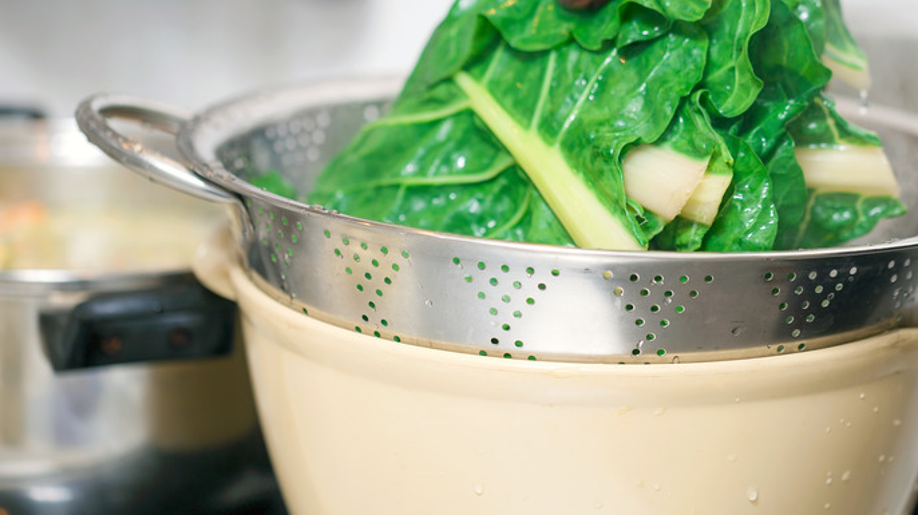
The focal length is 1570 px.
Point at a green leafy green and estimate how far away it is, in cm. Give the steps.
Position in the image: (633, 94)
Opposite edges: (320, 174), (858, 54)
Size in pixels = sqrt((858 - 320)^2 + (174 - 54)^2) = 551 px
Physical size: about 17.0 cm
Depth = focal length * physical size / size in pixels = 1570 * 17.0 / 551 = 48.4 cm
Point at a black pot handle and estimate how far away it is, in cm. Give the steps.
Position in the image: (139, 328)
Opposite edges: (42, 339), (234, 317)
Size in pixels = sqrt((234 - 42)^2 + (339 - 317)^2) = 193 px
Physical size: about 6.9 cm
Depth = focal length * physical size / size in pixels = 1570 * 6.9 / 193 = 56.1 cm
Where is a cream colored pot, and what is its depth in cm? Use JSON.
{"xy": [586, 420], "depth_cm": 43.7}
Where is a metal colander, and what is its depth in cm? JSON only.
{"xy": [600, 281], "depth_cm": 42.3}
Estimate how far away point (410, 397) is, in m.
0.451
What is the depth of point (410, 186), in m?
0.512
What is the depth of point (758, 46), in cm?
47.4
